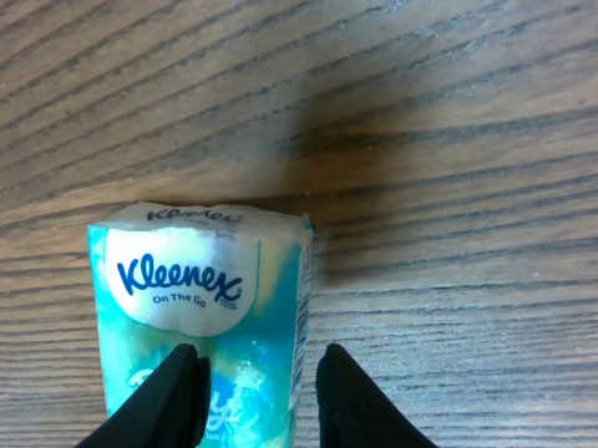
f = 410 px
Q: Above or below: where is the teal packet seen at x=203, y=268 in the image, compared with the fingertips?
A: Above
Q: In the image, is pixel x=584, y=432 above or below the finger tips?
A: Below
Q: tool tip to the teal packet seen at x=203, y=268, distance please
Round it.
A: About 0.03 meters
